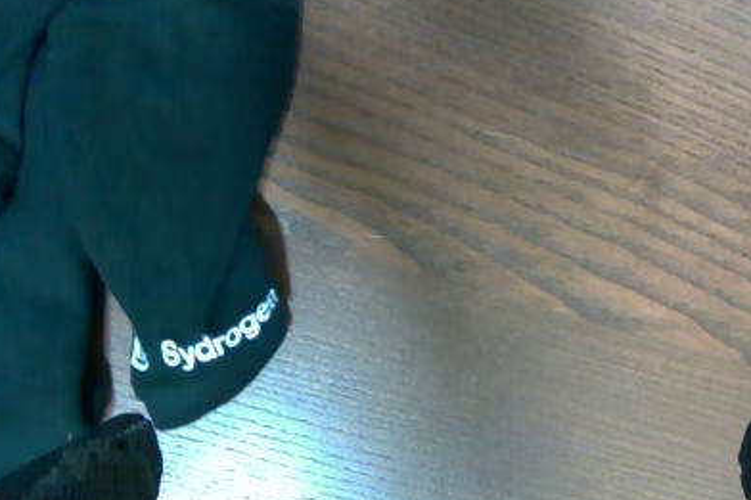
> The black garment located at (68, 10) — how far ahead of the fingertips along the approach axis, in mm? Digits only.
178
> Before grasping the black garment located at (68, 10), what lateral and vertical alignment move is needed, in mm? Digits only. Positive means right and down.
(-148, -42)
